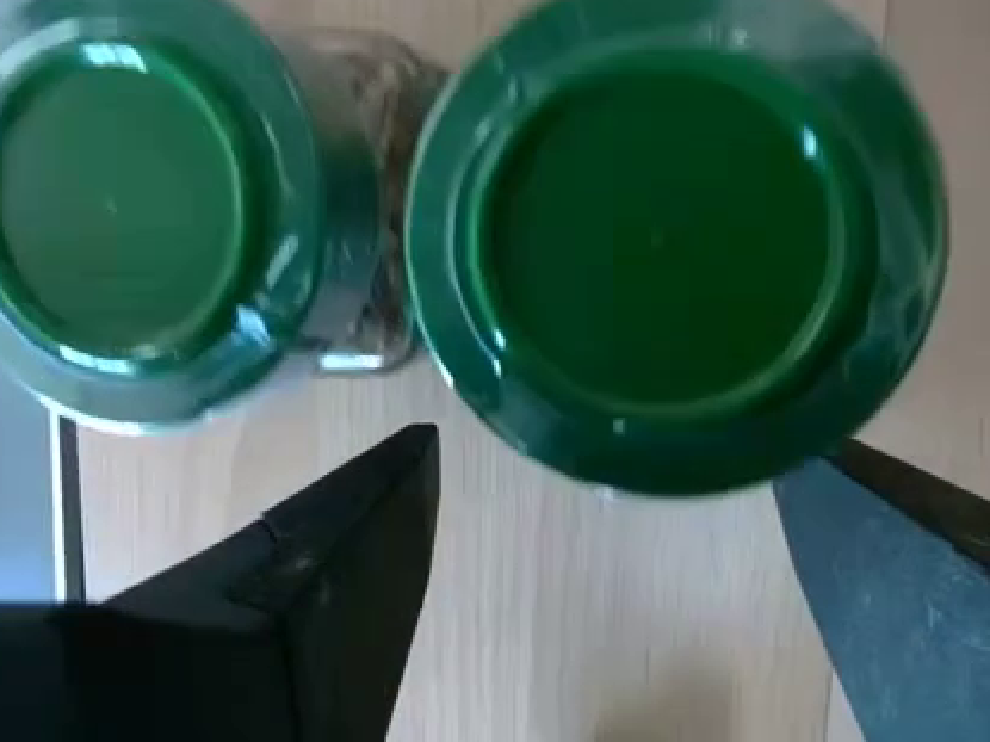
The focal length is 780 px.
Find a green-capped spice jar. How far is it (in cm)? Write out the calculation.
Position in the image: (676, 230)
Edge pixels: (409, 229), (943, 229)
Size in the image = 943 − 409 = 534 px
Actual size ≈ 4.3 cm
Depth = focal length × actual size ÷ size in the image = 780 × 4.3 ÷ 534 = 6.3 cm
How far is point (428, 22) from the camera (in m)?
0.169
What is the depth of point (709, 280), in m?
0.061
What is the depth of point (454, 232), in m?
0.064
